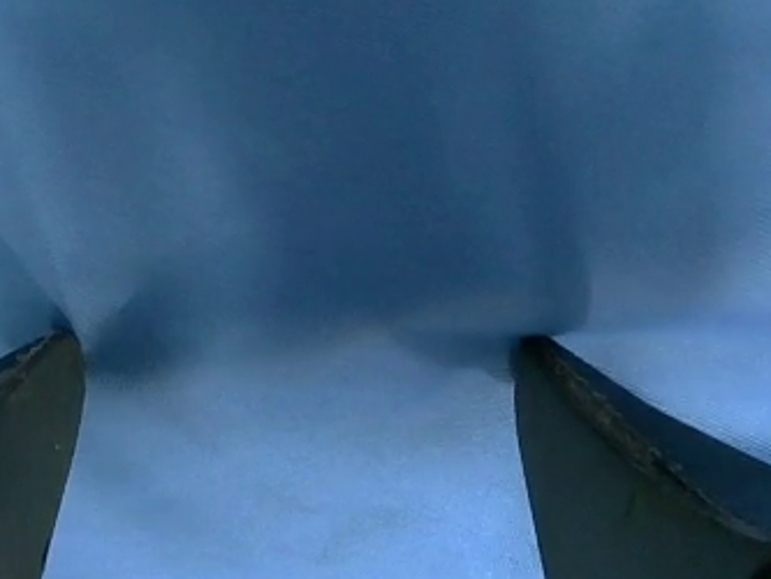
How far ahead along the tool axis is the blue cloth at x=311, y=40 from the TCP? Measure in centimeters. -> 1.3 centimeters
